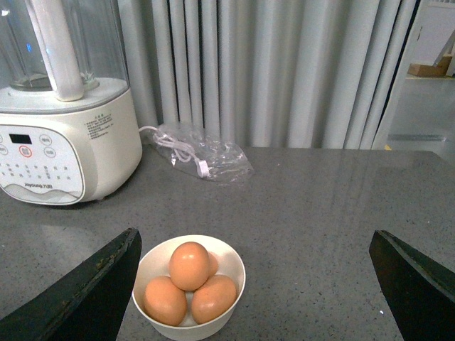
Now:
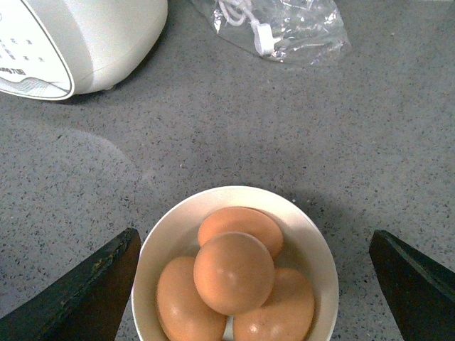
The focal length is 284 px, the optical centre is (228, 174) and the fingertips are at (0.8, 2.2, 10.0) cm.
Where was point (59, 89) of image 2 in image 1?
[72, 197]
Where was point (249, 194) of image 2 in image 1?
[197, 239]
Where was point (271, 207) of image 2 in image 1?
[210, 246]
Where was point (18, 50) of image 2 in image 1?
[55, 173]
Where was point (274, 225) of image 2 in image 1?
[212, 255]
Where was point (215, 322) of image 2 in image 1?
[181, 303]
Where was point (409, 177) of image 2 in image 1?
[290, 234]
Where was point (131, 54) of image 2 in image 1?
[120, 176]
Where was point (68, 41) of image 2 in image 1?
[88, 167]
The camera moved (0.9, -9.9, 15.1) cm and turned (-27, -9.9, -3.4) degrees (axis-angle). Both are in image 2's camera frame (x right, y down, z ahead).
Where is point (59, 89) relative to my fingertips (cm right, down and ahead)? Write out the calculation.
Same point in image 1: (72, 197)
Lens distortion: small
With the camera's turn undone = (72, 197) rotated by (27, 9.9, 3.4) degrees = (125, 52)
Parallax in x = 125 - 59 = 66 px
Pixels from centre = 125 - 228 = -103 px
Depth = (focal length · move right - pixels from centre · move ahead) / parallax = (284 · 0.9 - (-103) · 15.1) / 66 = (255.6 - (-1555.3)) / 66 = 1810.9 / 66 = 27.4 cm
Right of the camera ≈ -16.5 cm
Down from the camera ≈ -8.2 cm
Offset = (right, down, depth) - fingertips = (-16.5, -8.2, 27.4) - (0.8, 2.2, 10.0) = (-17.3, -10.4, 17.4) cm
Between the fingers? no
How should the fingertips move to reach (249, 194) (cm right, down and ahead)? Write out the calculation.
Same point in image 1: (197, 239)
Lens distortion: small
With the camera's turn undone = (197, 239) rotated by (27, 9.9, 3.4) degrees = (247, 102)
Parallax in y = 102 - 194 = -92 px
Pixels from centre = 102 - 174 = -72 px
Depth = (focal length · move down - pixels from centre · move ahead) / parallax = (284 · (-9.9) - (-72) · 15.1) / (-92) = (-2811.6 - (-1087.2)) / (-92) = -1724.4 / (-92) = 18.7 cm
Right of the camera = (x - centre x) · depth / focal length = (249 - 228) · 18.7 / 284 = 1.4 cm
Down from the camera = (y - centre y) · depth / focal length = (194 - 174) · 18.7 / 284 = 1.3 cm
Offset = (right, down, depth) - fingertips = (1.4, 1.3, 18.7) - (0.8, 2.2, 10.0) = (0.6, -0.9, 8.7) cm
Between the fingers? no
